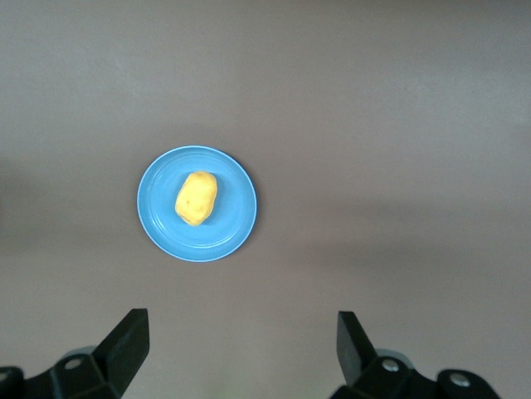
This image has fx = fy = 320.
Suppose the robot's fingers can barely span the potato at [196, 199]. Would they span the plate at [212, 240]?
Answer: no
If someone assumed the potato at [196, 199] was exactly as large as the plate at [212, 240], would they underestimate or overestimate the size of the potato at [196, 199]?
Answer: overestimate
